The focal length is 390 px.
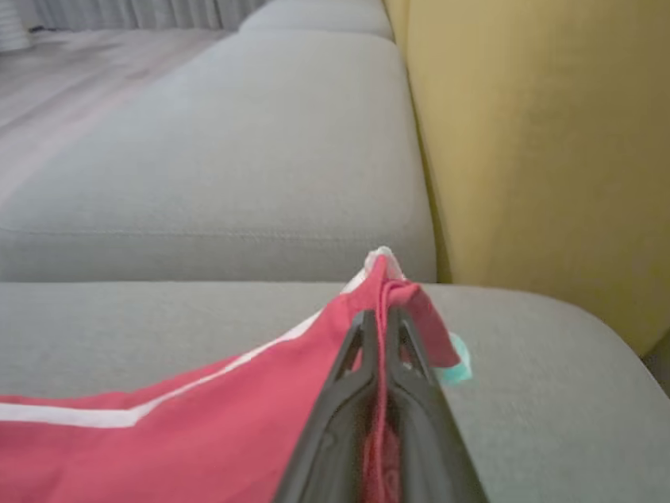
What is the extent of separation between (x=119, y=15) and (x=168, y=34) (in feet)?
1.59

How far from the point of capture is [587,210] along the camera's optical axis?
1.195 ft

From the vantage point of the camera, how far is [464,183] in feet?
1.55

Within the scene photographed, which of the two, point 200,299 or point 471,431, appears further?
point 200,299

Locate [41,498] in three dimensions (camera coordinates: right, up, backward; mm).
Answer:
(-124, -104, -163)

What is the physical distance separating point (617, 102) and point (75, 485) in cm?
43.0

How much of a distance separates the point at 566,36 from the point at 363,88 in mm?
542

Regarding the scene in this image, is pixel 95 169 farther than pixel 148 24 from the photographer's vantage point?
No

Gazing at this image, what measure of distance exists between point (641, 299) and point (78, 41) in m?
3.63

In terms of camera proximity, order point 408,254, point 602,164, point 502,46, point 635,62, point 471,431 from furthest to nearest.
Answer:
point 408,254 → point 502,46 → point 602,164 → point 635,62 → point 471,431

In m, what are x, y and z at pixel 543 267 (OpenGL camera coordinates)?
(0.231, -0.017, -0.413)

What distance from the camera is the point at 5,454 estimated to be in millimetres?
183

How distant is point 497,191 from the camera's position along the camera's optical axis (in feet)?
1.32

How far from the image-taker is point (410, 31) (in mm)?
1134

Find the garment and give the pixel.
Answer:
[148,466]

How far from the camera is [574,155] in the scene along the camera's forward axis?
339 millimetres

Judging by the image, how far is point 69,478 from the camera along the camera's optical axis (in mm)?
168

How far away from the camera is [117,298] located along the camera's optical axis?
0.33m
